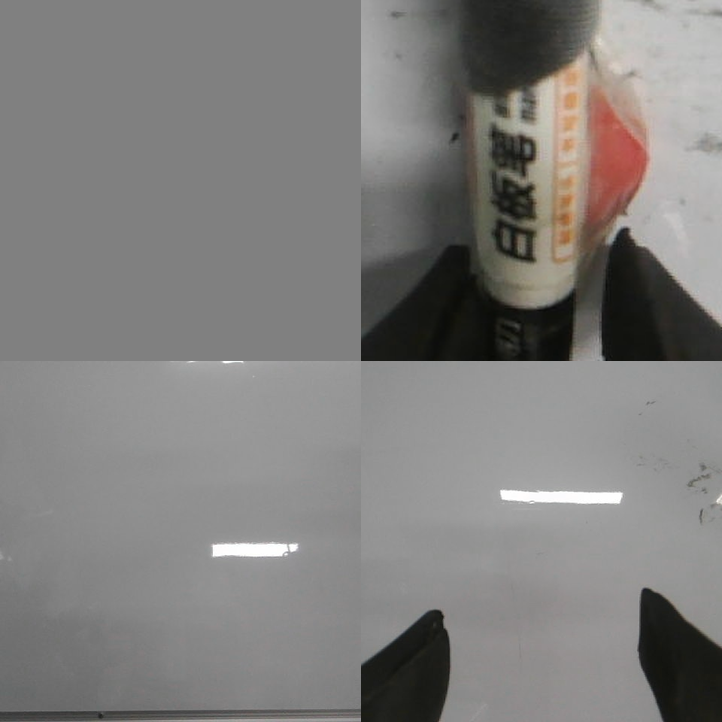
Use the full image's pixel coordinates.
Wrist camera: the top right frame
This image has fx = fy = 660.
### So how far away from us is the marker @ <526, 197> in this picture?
approx. 9.0 cm

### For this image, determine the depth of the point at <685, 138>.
approx. 11.4 cm

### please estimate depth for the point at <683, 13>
approx. 10.2 cm

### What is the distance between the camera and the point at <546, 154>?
approx. 8.7 cm

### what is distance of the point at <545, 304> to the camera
approx. 10.1 cm

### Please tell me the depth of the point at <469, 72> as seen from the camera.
approx. 8.5 cm

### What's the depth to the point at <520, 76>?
approx. 8.1 cm

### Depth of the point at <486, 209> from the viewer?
approx. 9.4 cm

